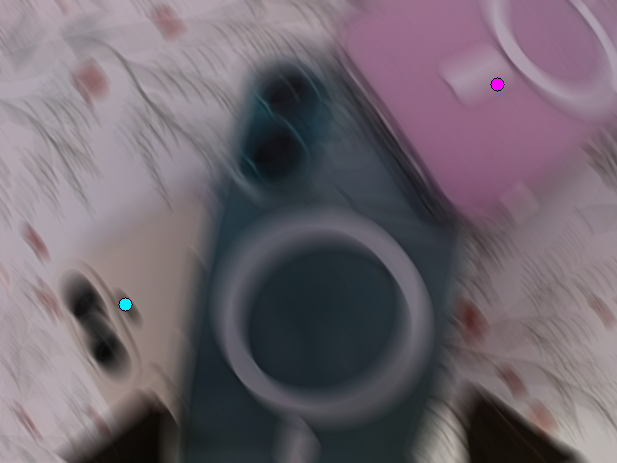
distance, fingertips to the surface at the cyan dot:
0.071 m.
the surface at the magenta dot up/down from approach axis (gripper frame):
0.090 m up.
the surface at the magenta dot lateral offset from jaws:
0.053 m right.
